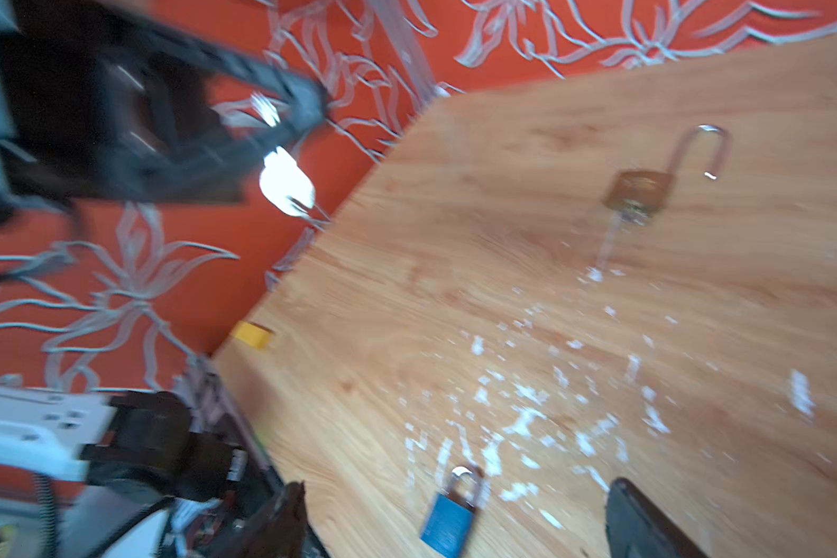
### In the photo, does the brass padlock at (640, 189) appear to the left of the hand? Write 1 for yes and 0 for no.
0

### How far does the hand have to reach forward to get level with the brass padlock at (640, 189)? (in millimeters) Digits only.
324

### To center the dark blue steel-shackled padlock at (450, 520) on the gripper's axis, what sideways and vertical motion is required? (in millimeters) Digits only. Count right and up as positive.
(-3, -191)

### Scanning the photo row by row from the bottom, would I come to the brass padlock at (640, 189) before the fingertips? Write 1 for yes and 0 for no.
0

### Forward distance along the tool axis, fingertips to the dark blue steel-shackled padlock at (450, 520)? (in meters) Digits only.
0.116

